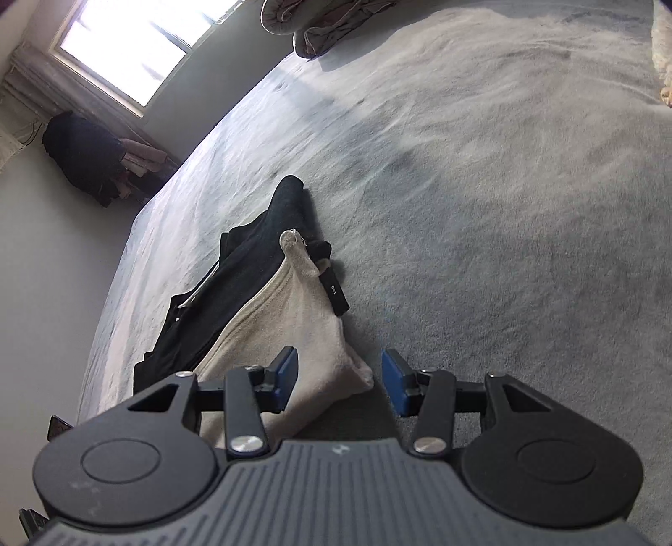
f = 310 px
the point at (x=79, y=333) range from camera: 1518 millimetres.
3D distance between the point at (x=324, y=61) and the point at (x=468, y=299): 754 millimetres.
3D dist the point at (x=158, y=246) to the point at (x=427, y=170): 867 millimetres.
